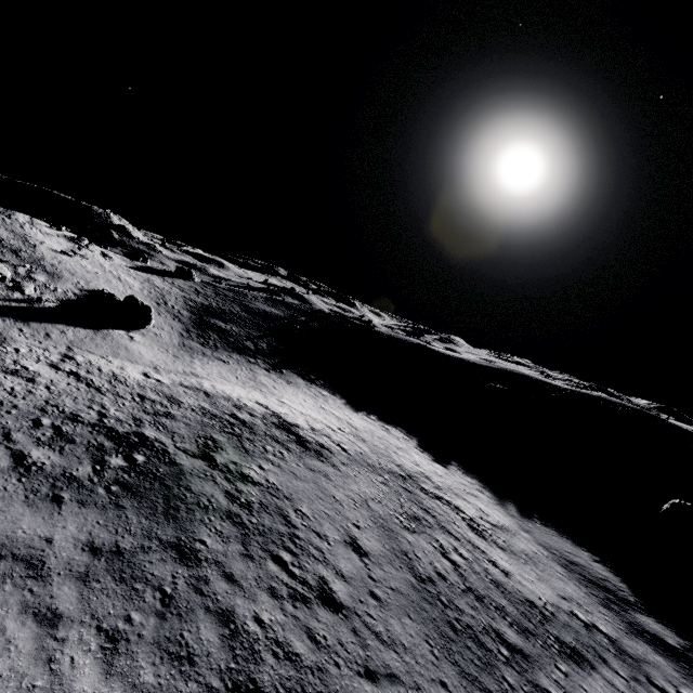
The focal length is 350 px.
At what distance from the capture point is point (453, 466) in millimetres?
28625

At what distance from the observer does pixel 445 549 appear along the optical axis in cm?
1691

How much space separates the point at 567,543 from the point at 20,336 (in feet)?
125

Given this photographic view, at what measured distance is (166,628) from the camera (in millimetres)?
9320

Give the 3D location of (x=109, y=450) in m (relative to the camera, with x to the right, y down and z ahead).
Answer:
(-10.34, 4.57, 15.14)

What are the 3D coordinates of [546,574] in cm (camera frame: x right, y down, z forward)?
(1059, 1208, 1836)

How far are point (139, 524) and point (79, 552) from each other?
1.84 m

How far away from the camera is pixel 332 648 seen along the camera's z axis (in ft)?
34.1

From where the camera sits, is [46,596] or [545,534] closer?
[46,596]

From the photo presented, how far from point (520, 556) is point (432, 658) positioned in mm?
10468

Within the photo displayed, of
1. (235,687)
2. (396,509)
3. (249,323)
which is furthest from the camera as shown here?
(249,323)

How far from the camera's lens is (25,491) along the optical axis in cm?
1178

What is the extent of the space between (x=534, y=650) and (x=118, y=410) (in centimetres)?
2153

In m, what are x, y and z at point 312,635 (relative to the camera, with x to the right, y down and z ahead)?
(-1.04, 8.78, 10.55)

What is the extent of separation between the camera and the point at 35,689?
736 centimetres

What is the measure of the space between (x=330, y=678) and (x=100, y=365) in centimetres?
2252

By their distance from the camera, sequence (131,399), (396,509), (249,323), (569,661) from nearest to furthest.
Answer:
(569,661) < (396,509) < (131,399) < (249,323)

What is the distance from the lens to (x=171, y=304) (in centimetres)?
4212

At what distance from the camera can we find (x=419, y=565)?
15086 mm

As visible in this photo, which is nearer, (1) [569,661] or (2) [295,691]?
(2) [295,691]

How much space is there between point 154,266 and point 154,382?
42.6m

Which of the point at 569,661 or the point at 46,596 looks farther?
the point at 569,661

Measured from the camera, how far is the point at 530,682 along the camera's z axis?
1174cm
